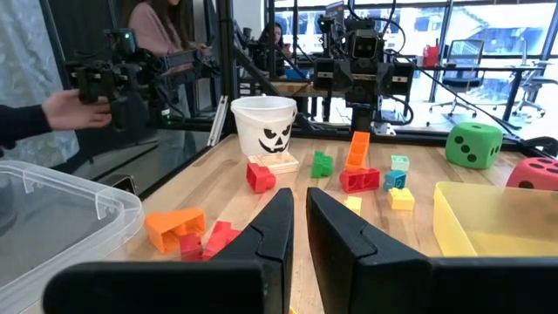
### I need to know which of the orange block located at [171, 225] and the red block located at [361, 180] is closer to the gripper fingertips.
The orange block.

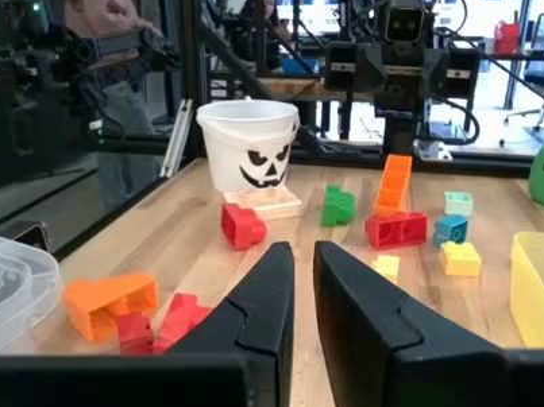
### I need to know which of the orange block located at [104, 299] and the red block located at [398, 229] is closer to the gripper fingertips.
The orange block.

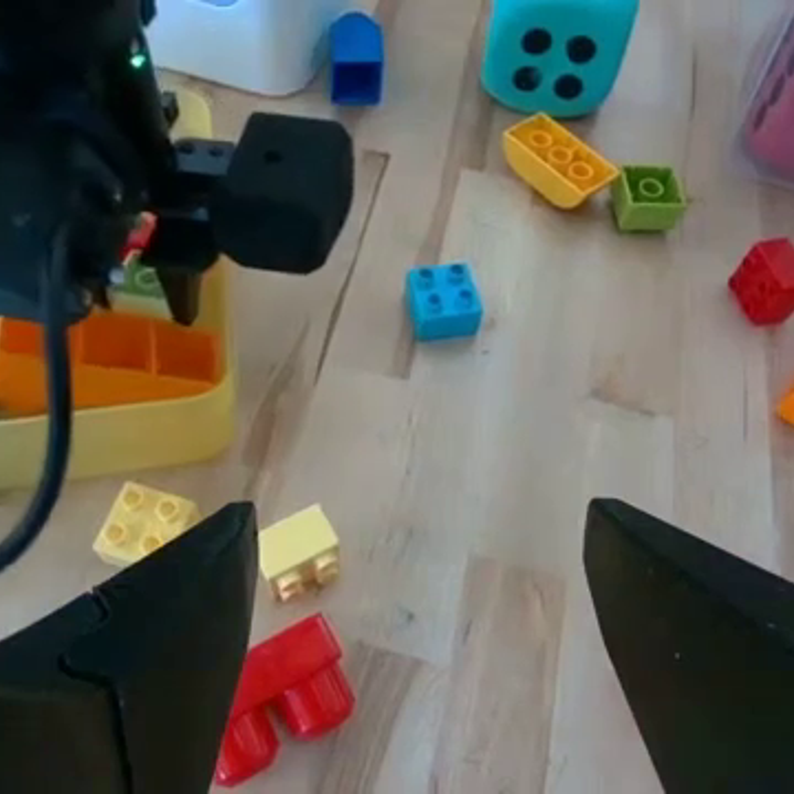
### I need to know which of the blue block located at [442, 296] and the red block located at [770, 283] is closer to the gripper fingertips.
The blue block.

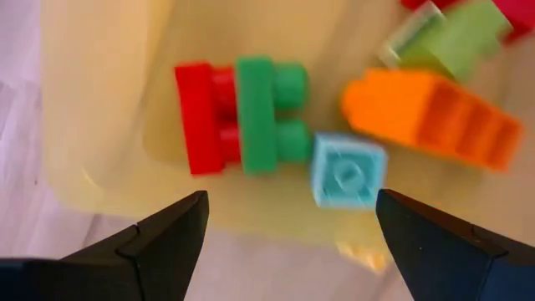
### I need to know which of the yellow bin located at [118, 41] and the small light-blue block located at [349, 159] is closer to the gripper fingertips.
The small light-blue block.

